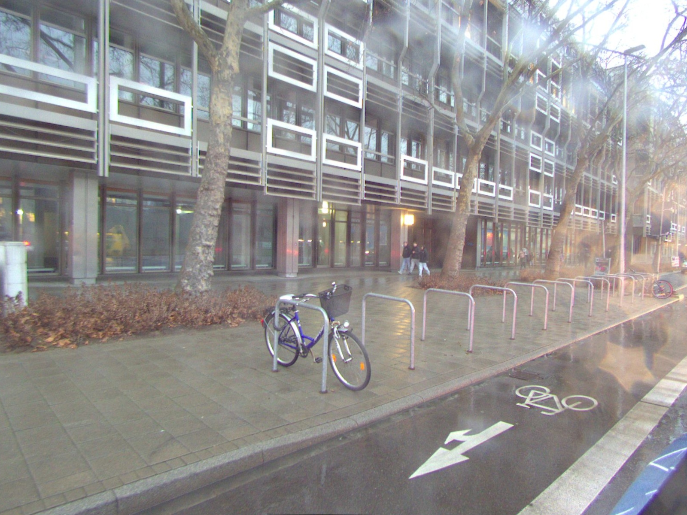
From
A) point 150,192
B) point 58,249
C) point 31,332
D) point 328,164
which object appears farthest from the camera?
point 328,164

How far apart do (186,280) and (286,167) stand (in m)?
8.75

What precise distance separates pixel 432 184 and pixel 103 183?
14.5m

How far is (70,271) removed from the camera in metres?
11.6

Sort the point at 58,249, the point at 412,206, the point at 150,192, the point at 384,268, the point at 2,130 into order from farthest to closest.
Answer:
the point at 384,268 → the point at 412,206 → the point at 150,192 → the point at 58,249 → the point at 2,130

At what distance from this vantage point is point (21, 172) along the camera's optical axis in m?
12.5

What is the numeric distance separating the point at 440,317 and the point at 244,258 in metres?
11.9

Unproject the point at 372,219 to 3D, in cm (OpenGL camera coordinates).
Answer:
(191, 246, -2873)

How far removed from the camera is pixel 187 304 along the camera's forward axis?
7.50 m

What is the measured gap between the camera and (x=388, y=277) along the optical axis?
1827 centimetres

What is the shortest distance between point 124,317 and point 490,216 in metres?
25.6

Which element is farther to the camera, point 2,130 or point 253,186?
point 253,186

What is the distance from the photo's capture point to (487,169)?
28258 millimetres

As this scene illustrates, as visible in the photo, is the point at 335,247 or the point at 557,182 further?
the point at 557,182

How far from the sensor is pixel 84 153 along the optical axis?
36.5ft

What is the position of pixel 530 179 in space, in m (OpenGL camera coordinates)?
(12.91, 5.20, -30.23)

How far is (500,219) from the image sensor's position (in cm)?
2661

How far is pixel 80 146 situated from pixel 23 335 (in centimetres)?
636

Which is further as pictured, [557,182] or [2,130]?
[557,182]

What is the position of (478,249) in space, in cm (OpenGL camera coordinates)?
(847, 46, -2729)

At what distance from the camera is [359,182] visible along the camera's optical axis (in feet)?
57.4

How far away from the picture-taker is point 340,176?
18.2 metres

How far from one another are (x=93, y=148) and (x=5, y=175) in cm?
449
